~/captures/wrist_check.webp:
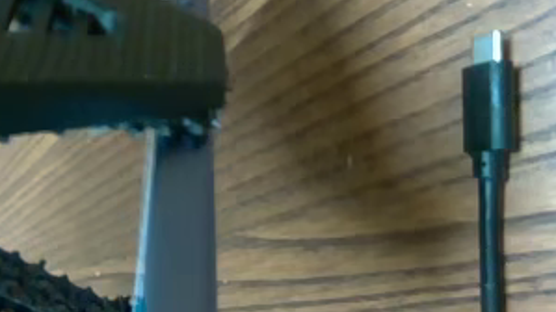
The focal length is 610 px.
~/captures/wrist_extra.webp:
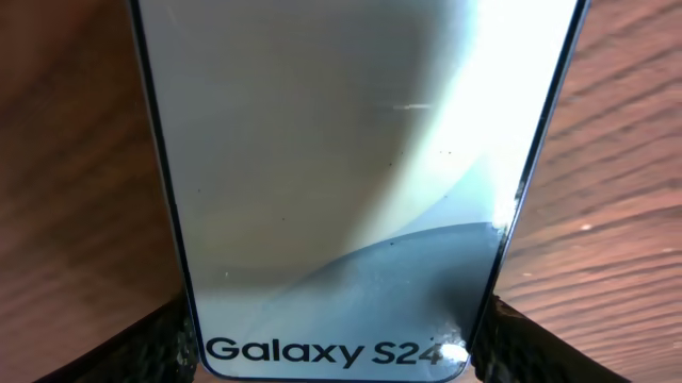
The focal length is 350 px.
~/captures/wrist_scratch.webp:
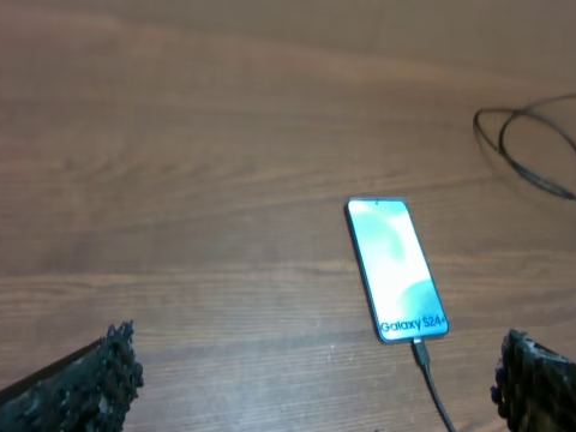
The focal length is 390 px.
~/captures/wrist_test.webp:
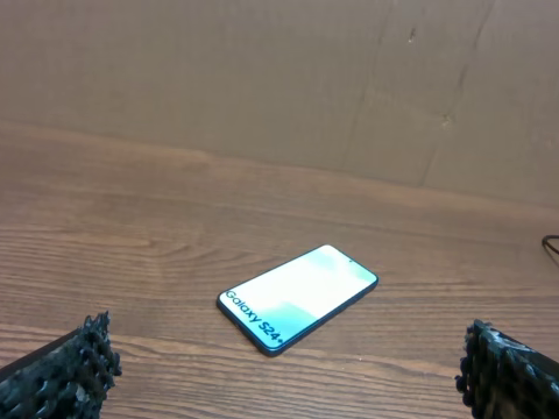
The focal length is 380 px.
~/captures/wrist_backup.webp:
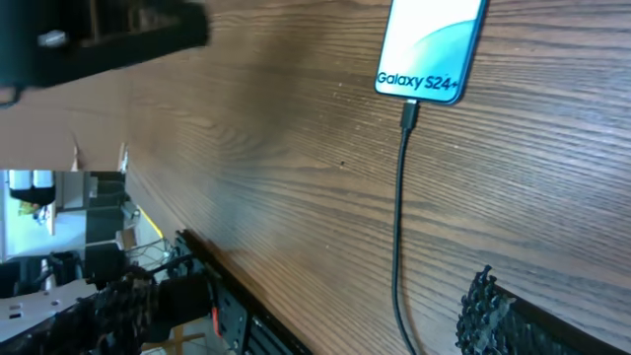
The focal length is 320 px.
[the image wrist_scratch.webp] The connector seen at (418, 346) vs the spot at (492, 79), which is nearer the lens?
The connector seen at (418, 346) is the nearer one.
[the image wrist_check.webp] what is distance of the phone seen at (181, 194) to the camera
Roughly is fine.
Estimated at 7 cm.
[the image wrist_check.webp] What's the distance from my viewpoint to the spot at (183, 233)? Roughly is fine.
Its depth is about 7 cm.
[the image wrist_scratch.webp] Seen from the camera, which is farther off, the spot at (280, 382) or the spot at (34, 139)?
The spot at (34, 139) is the farther one.
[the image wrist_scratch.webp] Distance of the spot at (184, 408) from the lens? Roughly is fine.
Roughly 30 cm.
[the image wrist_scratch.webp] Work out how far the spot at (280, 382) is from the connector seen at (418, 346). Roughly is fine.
My estimate is 13 cm.
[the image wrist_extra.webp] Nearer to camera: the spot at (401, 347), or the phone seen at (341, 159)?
The phone seen at (341, 159) is closer.
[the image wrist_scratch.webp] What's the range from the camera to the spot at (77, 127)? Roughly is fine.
It's about 42 cm away.
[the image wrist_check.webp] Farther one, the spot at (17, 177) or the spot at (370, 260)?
The spot at (17, 177) sits farther back.
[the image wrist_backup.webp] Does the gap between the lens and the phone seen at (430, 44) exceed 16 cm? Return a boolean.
true
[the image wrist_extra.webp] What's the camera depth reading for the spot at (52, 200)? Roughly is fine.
About 8 cm from the camera.
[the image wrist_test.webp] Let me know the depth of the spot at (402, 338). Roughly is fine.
About 34 cm.
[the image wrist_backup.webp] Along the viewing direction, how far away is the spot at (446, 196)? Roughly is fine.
Approximately 24 cm.
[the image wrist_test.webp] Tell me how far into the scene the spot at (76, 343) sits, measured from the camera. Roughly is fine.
8 cm from the camera.
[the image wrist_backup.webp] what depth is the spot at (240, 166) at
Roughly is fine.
45 cm or so.
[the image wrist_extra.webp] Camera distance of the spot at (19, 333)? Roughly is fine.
Roughly 10 cm from the viewpoint.
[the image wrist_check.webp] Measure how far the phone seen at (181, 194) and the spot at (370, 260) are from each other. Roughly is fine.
About 10 cm.
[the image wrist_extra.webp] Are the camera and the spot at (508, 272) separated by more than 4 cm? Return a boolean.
true
